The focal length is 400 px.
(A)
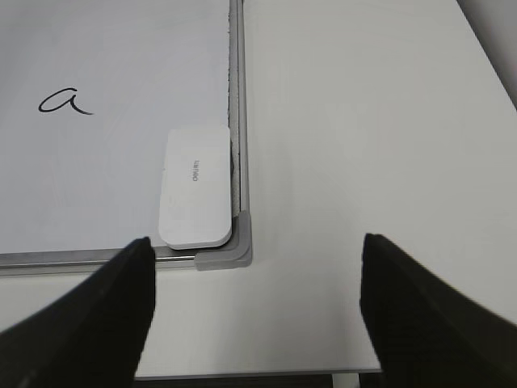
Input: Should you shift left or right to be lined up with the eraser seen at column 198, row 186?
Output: Left.
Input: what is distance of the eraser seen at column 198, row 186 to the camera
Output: 35.6 cm.
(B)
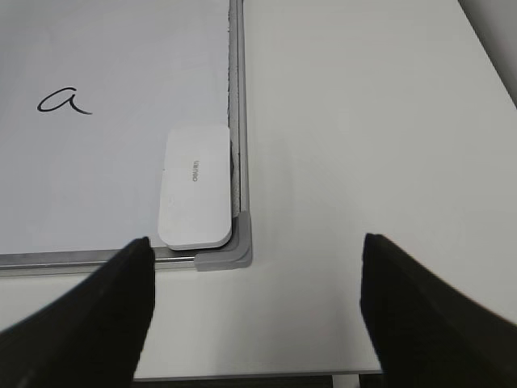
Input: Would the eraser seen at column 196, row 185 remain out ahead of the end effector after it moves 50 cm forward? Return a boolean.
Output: False
